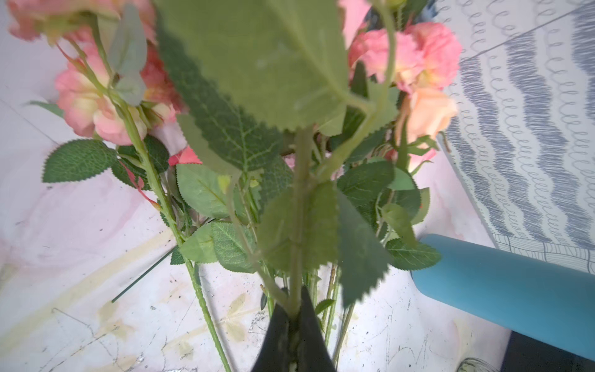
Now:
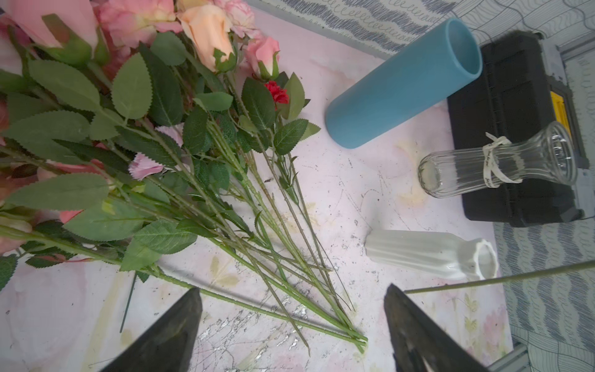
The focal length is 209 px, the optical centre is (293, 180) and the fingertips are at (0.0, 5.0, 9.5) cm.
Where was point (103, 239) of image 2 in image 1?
[187, 199]
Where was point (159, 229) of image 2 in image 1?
[237, 236]
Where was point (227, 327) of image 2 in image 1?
out of view
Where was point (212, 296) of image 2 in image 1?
[211, 335]
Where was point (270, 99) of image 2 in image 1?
[417, 204]
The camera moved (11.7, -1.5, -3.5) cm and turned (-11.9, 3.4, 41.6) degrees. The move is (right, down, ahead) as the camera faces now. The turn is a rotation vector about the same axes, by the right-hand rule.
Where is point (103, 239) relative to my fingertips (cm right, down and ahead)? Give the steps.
Match in image 1: (187, 199)
Lens distortion: small
With the camera's turn undone = (187, 199) rotated by (11.9, -3.4, -41.6) degrees = (200, 229)
Disparity in x = 200 - 103 = 97 px
Pixels from centre = 200 - 293 = -93 px
Depth = (focal length * move right - pixels from centre * move ahead) / disparity = (209 * 11.7 - (-93) * (-3.5)) / 97 = (2445.3 - 325.5) / 97 = 2119.8 / 97 = 21.9 cm
Right of the camera ~ -20.0 cm
Down from the camera ~ 5.8 cm
From the fingertips = (right, down, depth) - fingertips = (-20.0, 5.8, 21.9) - (0.0, 5.0, 9.5) = (-20.0, 0.8, 12.4) cm
Is that point where the fingertips would close? no
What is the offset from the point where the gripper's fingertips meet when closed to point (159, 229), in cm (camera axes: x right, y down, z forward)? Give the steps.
Match in image 1: (237, 236)
Lens distortion: small
With the camera's turn undone = (237, 236) rotated by (11.9, -3.4, -41.6) degrees = (263, 221)
Disparity in x = 263 - 159 = 104 px
Pixels from centre = 263 - 293 = -30 px
Depth = (focal length * move right - pixels from centre * move ahead) / disparity = (209 * 11.7 - (-30) * (-3.5)) / 104 = (2445.3 - 105) / 104 = 2340.3 / 104 = 22.5 cm
Right of the camera ~ -14.5 cm
Down from the camera ~ 4.9 cm
From the fingertips = (right, down, depth) - fingertips = (-14.5, 4.9, 22.5) - (0.0, 5.0, 9.5) = (-14.5, -0.1, 13.0) cm
Is that point where the fingertips would close? no
